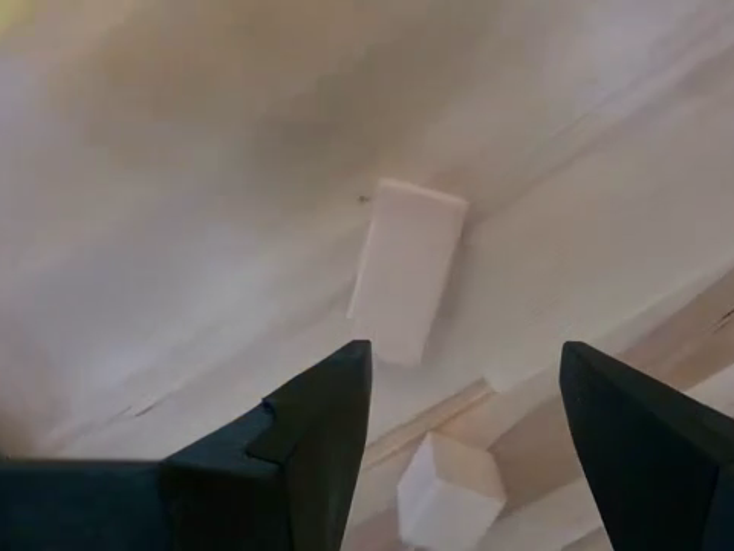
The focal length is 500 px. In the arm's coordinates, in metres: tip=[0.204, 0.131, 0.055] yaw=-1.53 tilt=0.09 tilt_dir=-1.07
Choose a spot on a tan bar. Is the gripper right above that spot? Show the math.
Tan bar: at (407, 271)
Going straight down, the gripper lands at: (442, 275)
Offset right in the image ≈ -0.013 m
Offset up in the image ≈ 0.002 m
Image right, in the arm's axes = (cos(yaw), sin(yaw)) = (cos(-1.53), sin(-1.53)) = (0.041, -0.999)
Image up, in the arm's axes = (-sin(yaw), cos(yaw)) = (0.999, 0.041)
Move = offset right · image right + offset up · image up = -0.013 · (0.041, -0.999) + 0.002 · (0.999, 0.041) = (0.001, 0.013) m
New position = tip + move = (0.204, 0.131) + (0.001, 0.013) = (0.205, 0.144) m
Distance to move = √(0.001² + 0.013²) = 0.013 m
Lined up (within 0.02 m)? 0.013 < 0.02, so yes
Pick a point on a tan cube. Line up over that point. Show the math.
Tan cube: at (450, 485)
Going straight down, the gripper lands at: (442, 275)
Offset right in the image ≈ 0.000 m
Offset up in the image ≈ -0.070 m
Image right, in the arm's axes = (cos(yaw), sin(yaw)) = (cos(-1.53), sin(-1.53)) = (0.041, -0.999)
Image up, in the arm's axes = (-sin(yaw), cos(yaw)) = (0.999, 0.041)
Move = offset right · image right + offset up · image up = 0.000 · (0.041, -0.999) + (-0.070) · (0.999, 0.041) = (-0.070, -0.003) m
New position = tip + move = (0.204, 0.131) + (-0.070, -0.003) = (0.134, 0.128) m
Distance to move = √((-0.070)² + (-0.003)²) = 0.070 m
Lined up already (within 0.02 m)? 0.070 ≥ 0.02, so no
